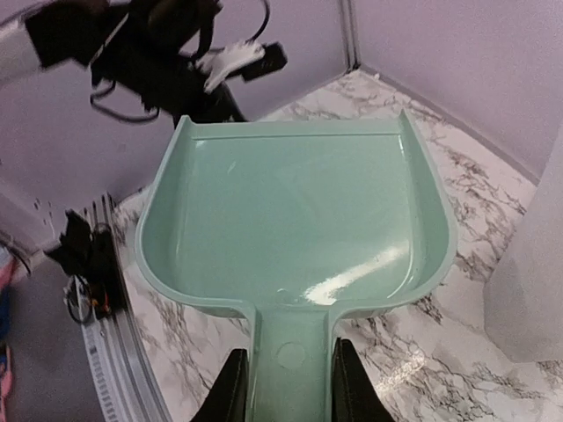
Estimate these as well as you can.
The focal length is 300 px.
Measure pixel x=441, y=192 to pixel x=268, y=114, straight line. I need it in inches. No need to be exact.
approximately 24 in

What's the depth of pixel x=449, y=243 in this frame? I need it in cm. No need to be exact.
approximately 11 cm

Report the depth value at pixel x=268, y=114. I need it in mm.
approximately 679 mm

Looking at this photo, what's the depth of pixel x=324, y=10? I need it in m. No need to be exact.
approximately 0.63 m

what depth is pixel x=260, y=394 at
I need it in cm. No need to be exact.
approximately 8 cm

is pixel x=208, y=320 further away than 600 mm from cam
no

